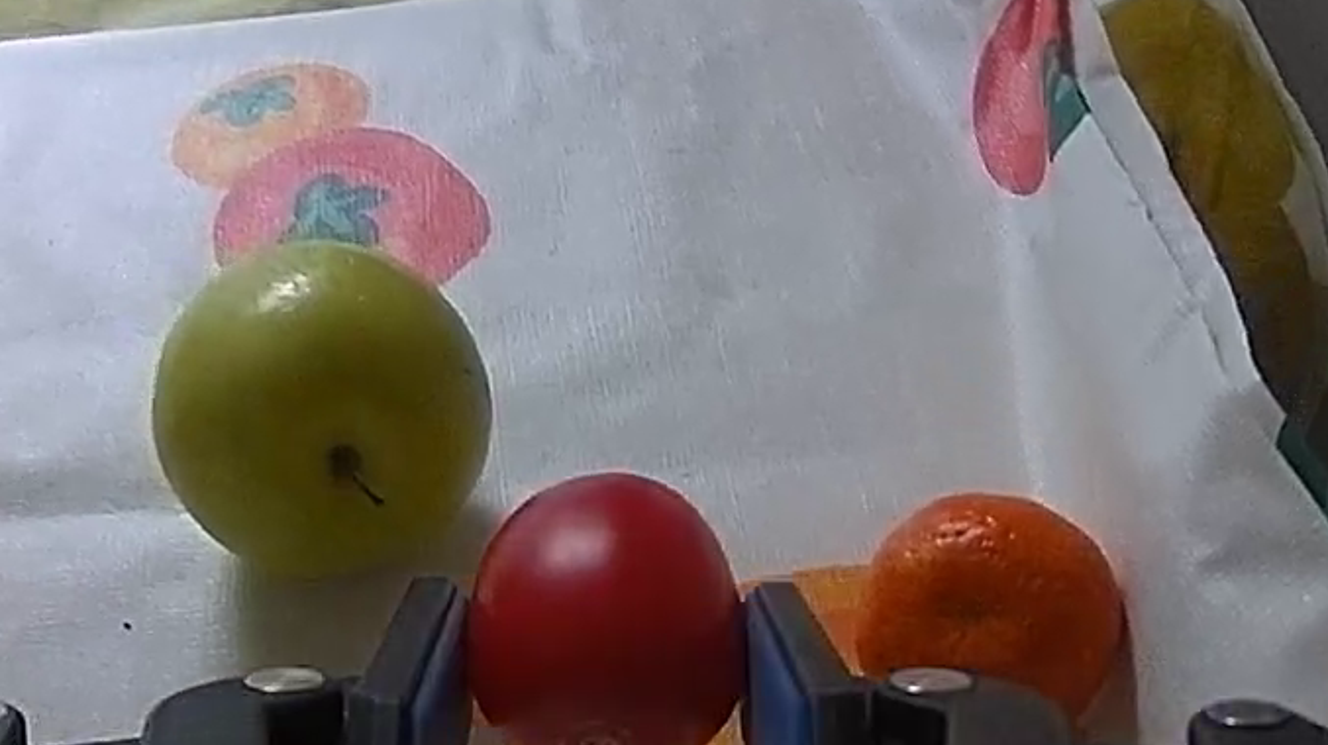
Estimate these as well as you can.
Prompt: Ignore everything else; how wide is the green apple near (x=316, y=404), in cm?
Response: 5.4 centimeters

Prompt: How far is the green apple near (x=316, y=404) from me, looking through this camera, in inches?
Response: 8.5 inches

